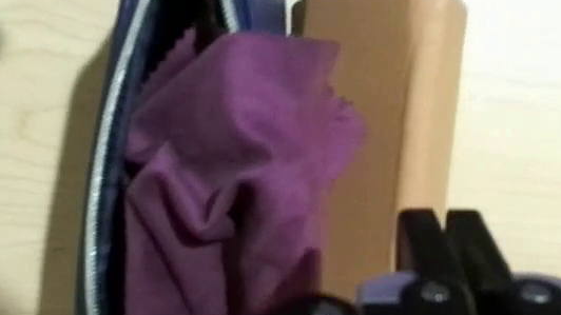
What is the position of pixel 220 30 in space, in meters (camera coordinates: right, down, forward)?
(-0.016, -0.034, 0.211)

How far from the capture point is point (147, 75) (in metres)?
0.213

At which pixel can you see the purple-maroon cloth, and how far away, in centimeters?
[240, 156], 19.9 centimeters

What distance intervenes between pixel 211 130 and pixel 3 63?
6.58 inches

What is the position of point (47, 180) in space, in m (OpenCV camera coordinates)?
(-0.100, 0.010, 0.337)

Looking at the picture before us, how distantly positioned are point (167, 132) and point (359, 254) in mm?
117

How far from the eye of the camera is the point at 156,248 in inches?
8.54

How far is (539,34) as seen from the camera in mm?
342

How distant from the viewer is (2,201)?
33.8 cm

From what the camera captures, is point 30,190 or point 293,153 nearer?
point 293,153

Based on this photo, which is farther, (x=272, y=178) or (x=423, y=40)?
(x=423, y=40)

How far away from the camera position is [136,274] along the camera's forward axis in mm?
220

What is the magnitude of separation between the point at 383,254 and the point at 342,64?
0.249ft

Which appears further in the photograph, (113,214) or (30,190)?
(30,190)

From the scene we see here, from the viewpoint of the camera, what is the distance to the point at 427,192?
11.37 inches

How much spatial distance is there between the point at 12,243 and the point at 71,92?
0.234ft

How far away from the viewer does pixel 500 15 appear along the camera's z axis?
340mm

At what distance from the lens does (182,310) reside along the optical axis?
0.223 meters
